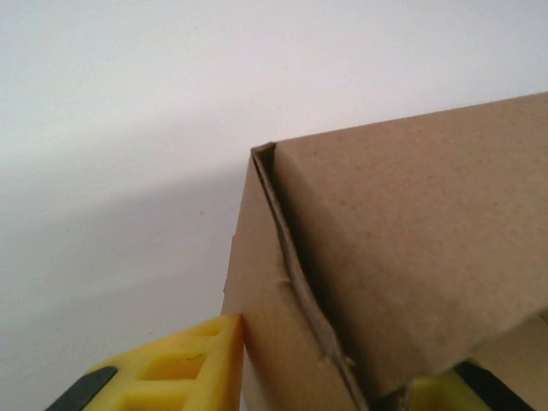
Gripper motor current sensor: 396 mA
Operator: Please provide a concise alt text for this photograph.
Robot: Yellow gripper fingers are positioned at the edge of a brown cardboard box against a plain white background.
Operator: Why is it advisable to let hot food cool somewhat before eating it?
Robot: Allowing hot food to cool reduces the risk of burning one's mouth.
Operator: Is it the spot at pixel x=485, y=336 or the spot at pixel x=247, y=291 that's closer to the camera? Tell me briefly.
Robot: I'd say the spot at pixel x=485, y=336.
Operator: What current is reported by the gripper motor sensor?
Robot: 396 mA
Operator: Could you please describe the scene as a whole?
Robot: A brown cardboard box occupies the right side of the view, with a folded edge running down towards the bottom of the frame. Yellow gripper fingers with dark parts appear at the bottom, one outside the box and the other partly hidden behind the cardboard. The background is a plain, whitish surface with a soft shadow to the left of the box.
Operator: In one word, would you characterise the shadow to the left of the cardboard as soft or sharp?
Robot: Soft
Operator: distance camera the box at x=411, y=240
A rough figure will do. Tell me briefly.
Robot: I'd say 0.06 metres.
